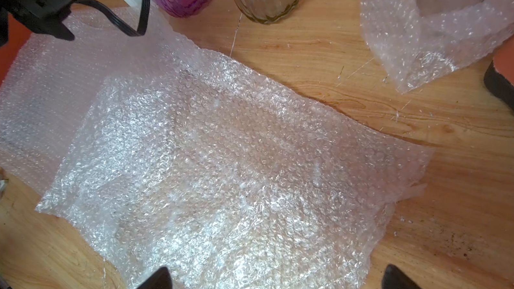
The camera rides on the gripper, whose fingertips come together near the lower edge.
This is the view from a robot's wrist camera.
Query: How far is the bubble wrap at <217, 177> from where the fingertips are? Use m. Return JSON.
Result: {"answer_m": 0.201}
